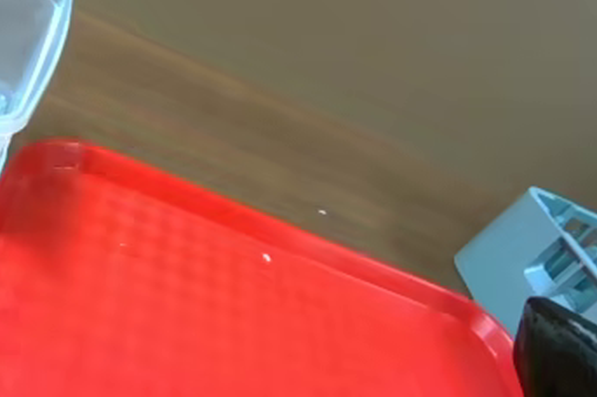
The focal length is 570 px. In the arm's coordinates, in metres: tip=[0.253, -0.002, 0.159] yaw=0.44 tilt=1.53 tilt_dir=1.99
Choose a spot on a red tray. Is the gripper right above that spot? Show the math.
Red tray: pixel (178, 317)
Going straight down, the gripper lands: below the image
Offset right in the image ≈ 0.050 m
Offset up in the image ≈ 0.162 m
Image right, in the arm's axes = (cos(yaw), sin(yaw)) = (cos(0.44), sin(0.44)) = (0.905, 0.426)
Image up, in the arm's axes = (-sin(yaw), cos(yaw)) = (-0.426, 0.905)
Move = offset right * image right + offset up * image up = 0.050 * (0.905, 0.426) + 0.162 * (-0.426, 0.905) = (-0.024, 0.168) m
New position = tip + move = (0.253, -0.002) + (-0.024, 0.168) = (0.229, 0.166) m
Length of the move = sqrt((-0.024)^2 + 0.168^2) = 0.170 m
Lined up (within 0.02 m)? 0.170 >= 0.02, so no
